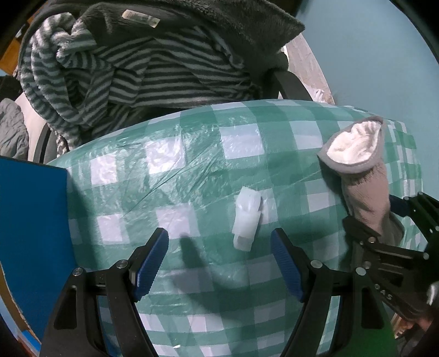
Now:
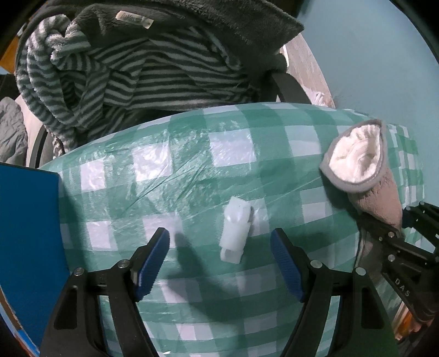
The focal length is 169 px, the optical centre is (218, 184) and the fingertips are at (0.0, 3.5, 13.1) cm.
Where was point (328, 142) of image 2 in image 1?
[329, 136]
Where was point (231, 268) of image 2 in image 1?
[242, 256]
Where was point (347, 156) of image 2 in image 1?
[346, 149]
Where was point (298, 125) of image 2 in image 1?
[301, 121]
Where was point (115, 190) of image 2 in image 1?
[128, 184]
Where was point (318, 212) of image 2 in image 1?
[322, 202]
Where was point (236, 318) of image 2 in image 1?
[246, 307]
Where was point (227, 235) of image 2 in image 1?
[239, 223]
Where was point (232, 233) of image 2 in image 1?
[244, 220]
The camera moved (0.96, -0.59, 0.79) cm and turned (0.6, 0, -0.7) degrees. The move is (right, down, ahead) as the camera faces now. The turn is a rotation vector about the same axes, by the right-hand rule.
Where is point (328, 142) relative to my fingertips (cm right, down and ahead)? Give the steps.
Same point in image 1: (329, 136)
Lens distortion: too large to triangulate
Depth by eye ≈ 14.2 cm
Right of the camera ≈ 11.2 cm
Down from the camera ≈ -4.3 cm
From the fingertips = (right, down, depth) - fingertips = (11.2, -4.3, 14.2) - (0.0, 3.5, 13.1) = (11.2, -7.8, 1.1) cm
Between the fingers? no
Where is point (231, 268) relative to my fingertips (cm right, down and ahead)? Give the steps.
Same point in image 1: (242, 256)
Lens distortion: too large to triangulate
Depth by eye ≈ 13.2 cm
Right of the camera ≈ 1.1 cm
Down from the camera ≈ 7.2 cm
From the fingertips = (right, down, depth) - fingertips = (1.1, 7.2, 13.2) - (0.0, 3.5, 13.1) = (1.1, 3.7, 0.1) cm
Between the fingers? no
